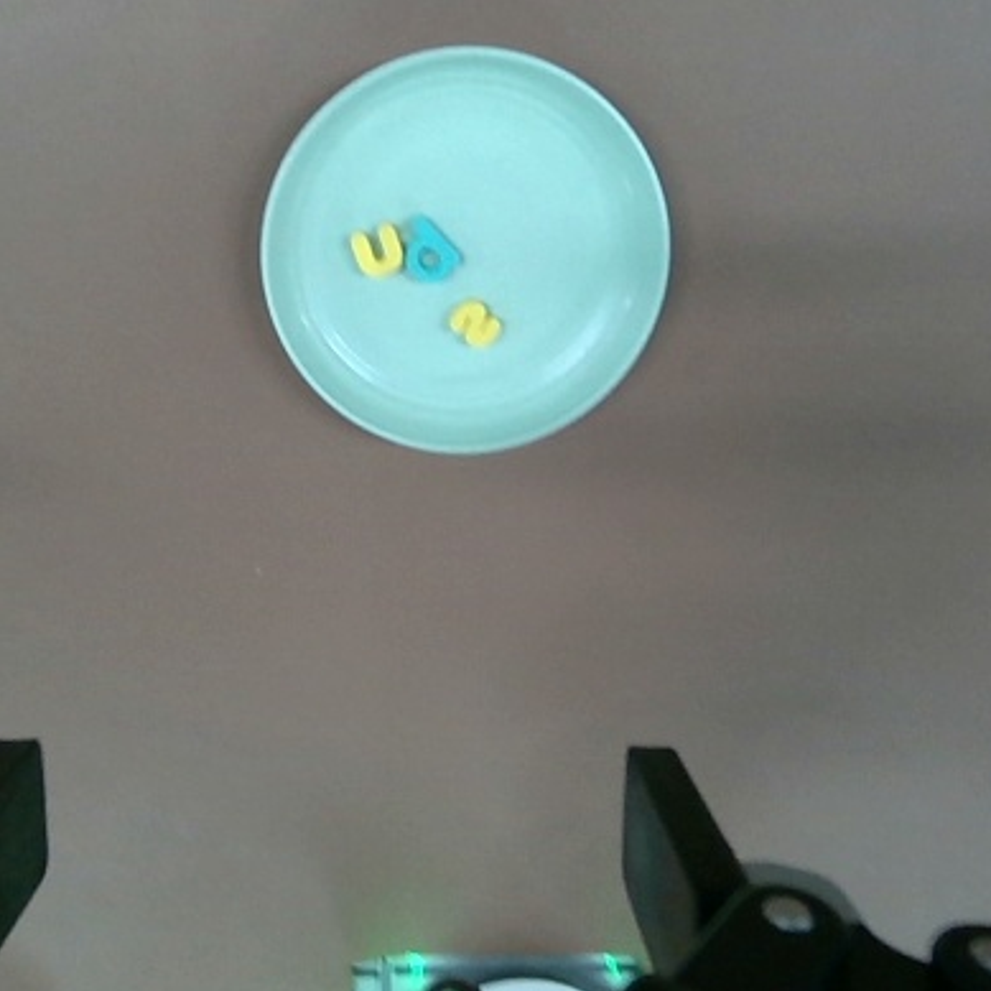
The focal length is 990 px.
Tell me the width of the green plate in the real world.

About 199 mm.

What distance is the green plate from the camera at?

It's 508 mm away.

